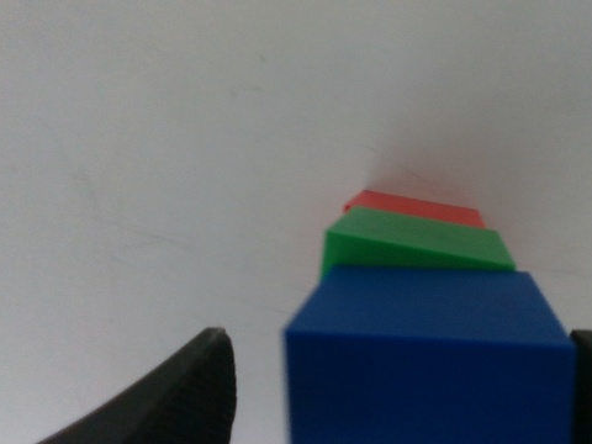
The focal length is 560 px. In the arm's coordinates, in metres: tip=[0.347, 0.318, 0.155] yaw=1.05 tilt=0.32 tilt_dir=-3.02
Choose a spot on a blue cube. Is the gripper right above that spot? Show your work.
Blue cube: at (431, 350)
Spot straight below the gripper: (394, 369)
Error right in the picture ≈ 0.009 m
Error up in the picture ≈ 0.007 m
Picture right, in the arm's axes = (cos(yaw), sin(yaw)) = (cos(1.05), sin(1.05)) = (0.498, 0.867)
Picture up, in the arm's axes = (-sin(yaw), cos(yaw)) = (-0.867, 0.498)
Move = error right × picture right + error up × picture up = 0.009 × (0.498, 0.867) + 0.007 × (-0.867, 0.498) = (-0.002, 0.011) m
New position = tip + move = (0.347, 0.318) + (-0.002, 0.011) = (0.345, 0.329) m
Length of the move = √((-0.002)² + 0.011²) = 0.011 m
Lined up (within 0.02 m)? 0.011 < 0.02, so yes
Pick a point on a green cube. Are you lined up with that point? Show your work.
Green cube: at (376, 238)
Spot straight below the gripper: (394, 369)
Error right in the picture ≈ -0.012 m
Error up in the picture ≈ 0.022 m
Picture right, in the arm's axes = (cos(yaw), sin(yaw)) = (cos(1.05), sin(1.05)) = (0.498, 0.867)
Picture up, in the arm's axes = (-sin(yaw), cos(yaw)) = (-0.867, 0.498)
Move = error right × picture right + error up × picture up = -0.012 × (0.498, 0.867) + 0.022 × (-0.867, 0.498) = (-0.025, 0.001) m
New position = tip + move = (0.347, 0.318) + (-0.025, 0.001) = (0.322, 0.319) m
Length of the move = √((-0.025)² + 0.001²) = 0.025 m
Lined up (within 0.02 m)? 0.025 ≥ 0.02, so no
